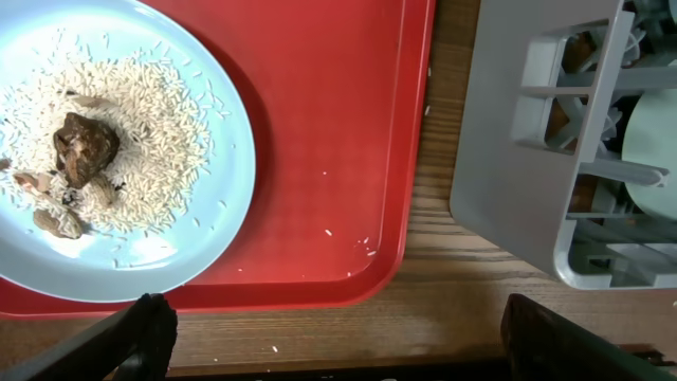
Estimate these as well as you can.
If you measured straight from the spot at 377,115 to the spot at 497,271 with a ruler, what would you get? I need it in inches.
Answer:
6.8 inches
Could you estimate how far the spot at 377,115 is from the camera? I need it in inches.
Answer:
9.4 inches
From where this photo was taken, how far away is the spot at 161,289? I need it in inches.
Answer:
8.8 inches
